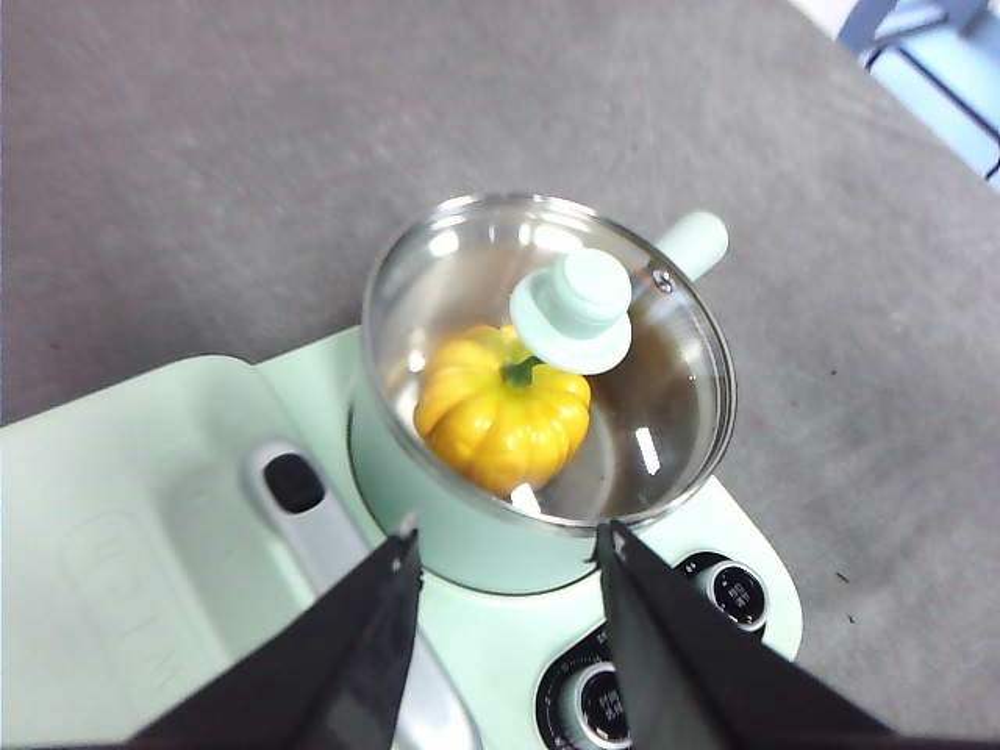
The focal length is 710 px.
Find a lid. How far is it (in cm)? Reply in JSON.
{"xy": [547, 360], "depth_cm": 26.1}
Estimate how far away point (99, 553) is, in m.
0.254
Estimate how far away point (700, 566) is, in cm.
35.3
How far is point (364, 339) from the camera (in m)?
0.259
